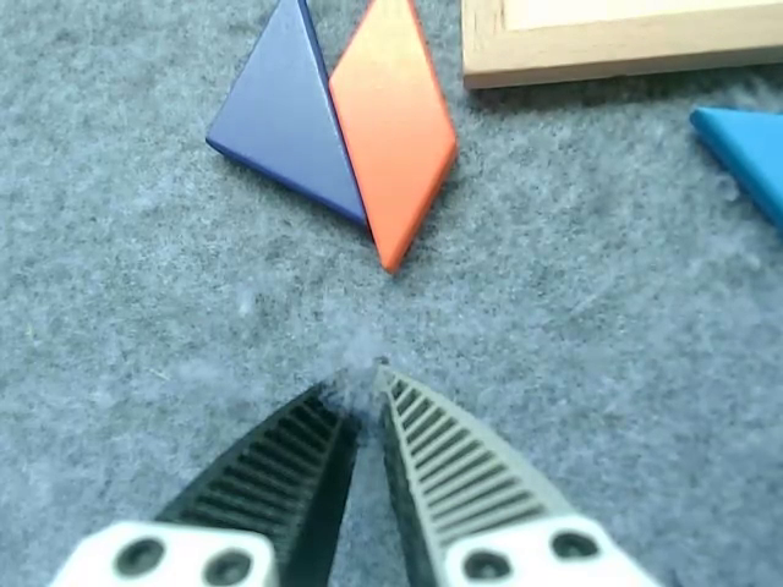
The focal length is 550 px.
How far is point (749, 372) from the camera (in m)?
0.125
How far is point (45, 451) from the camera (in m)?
0.151
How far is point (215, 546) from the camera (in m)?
0.071
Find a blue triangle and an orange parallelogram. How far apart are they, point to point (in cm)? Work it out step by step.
Blue triangle: at (275, 125), depth ≈ 13.7 cm
Orange parallelogram: at (389, 104), depth ≈ 13.2 cm
Gap in the image plane ≈ 2.8 cm
Depth gap = 13.7 − 13.2 = 0.5 cm
Total distance = √(gap in the image plane² + depth gap²) = √(2.8² + 0.5²) = 2.8 cm
